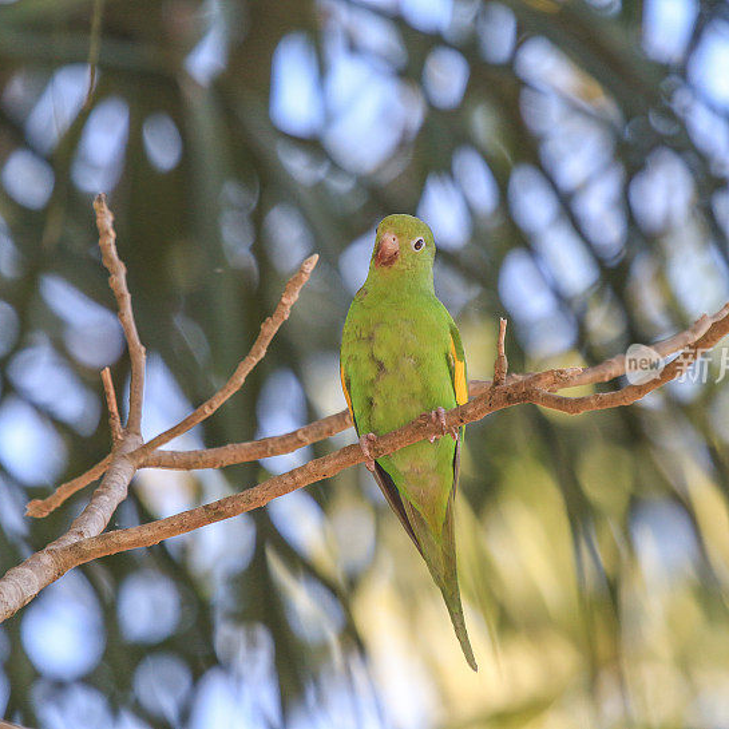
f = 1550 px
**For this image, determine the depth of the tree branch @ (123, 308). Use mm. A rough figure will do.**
About 752 millimetres.

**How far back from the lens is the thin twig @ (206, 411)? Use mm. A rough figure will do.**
About 764 millimetres.

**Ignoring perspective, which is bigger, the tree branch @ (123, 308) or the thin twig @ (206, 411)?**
The thin twig.

